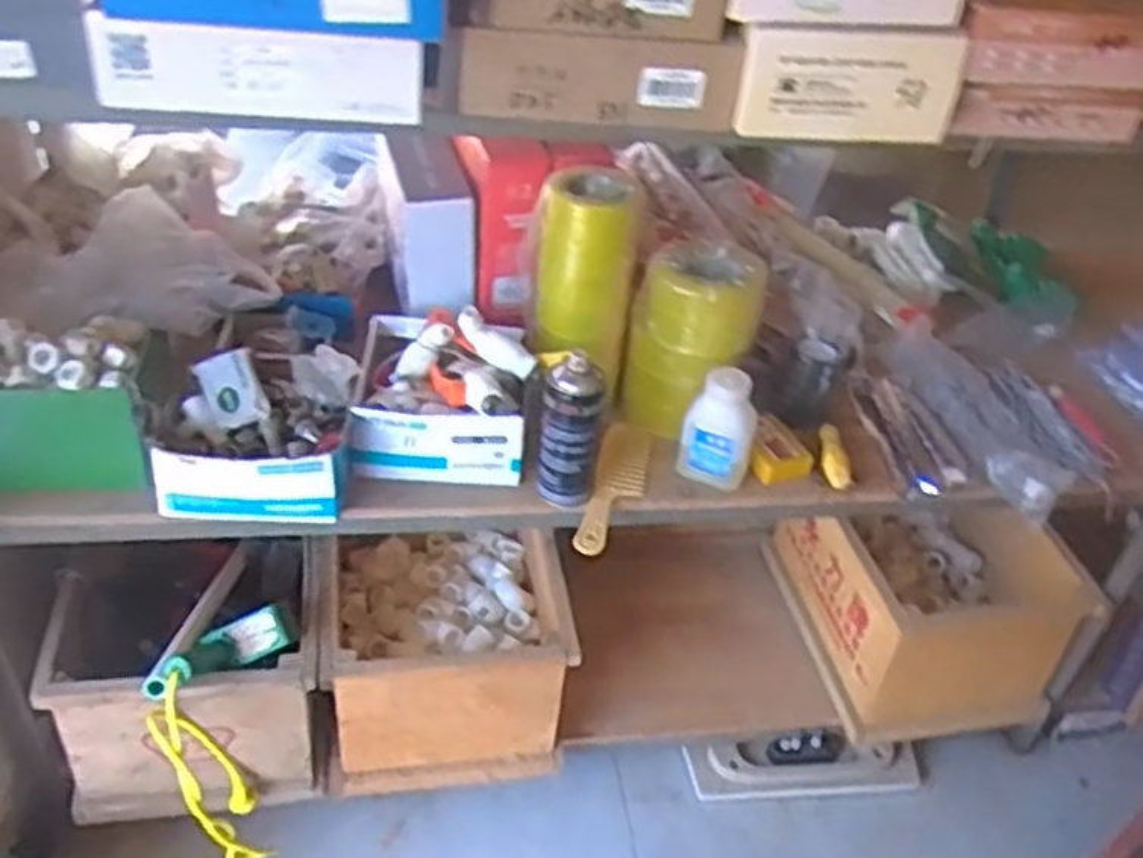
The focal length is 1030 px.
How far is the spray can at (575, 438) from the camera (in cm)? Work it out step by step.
Edges: (577, 350), (566, 507)
Actual span ≈ 17.6 cm
Span in pixels = √((577 - 566)² + (507 - 350)²) = 157 px
Distance from the camera = focal length × actual span / span in pixels = 1030 × 17.6 / 157 = 115.5 cm
